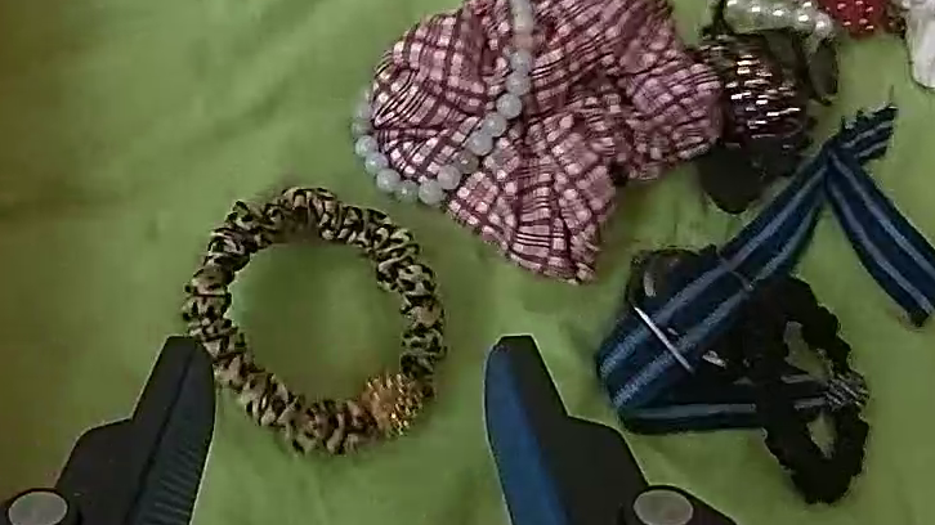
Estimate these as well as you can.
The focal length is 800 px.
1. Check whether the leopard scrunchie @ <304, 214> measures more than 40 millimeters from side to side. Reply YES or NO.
YES.
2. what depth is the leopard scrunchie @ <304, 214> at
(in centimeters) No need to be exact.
18
